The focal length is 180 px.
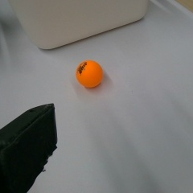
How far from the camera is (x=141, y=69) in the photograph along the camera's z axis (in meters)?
0.288

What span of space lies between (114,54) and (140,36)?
0.073 metres

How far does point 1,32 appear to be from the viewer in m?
0.384

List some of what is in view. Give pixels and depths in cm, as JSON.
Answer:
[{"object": "ball", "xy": [89, 73], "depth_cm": 25.3}, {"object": "bin", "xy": [77, 18], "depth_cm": 30.4}]

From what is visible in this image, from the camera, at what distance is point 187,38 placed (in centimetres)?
32.4

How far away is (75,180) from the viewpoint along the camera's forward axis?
0.203m

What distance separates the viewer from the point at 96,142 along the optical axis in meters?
0.225

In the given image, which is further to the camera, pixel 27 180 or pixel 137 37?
pixel 137 37

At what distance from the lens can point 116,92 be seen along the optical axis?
26.7 centimetres

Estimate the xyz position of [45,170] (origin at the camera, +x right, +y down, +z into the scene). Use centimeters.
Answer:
(-5.8, 8.7, 21.4)

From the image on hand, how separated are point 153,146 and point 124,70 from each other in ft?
0.447

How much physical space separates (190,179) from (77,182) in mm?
128

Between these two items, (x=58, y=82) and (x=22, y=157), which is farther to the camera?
(x=58, y=82)

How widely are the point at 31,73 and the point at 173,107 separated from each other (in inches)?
9.16

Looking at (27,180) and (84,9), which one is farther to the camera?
(84,9)

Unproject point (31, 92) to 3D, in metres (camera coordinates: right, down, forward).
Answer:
(-0.098, -0.006, 0.284)

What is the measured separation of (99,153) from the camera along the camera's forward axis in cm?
21.6

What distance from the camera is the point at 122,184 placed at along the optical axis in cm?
19.3
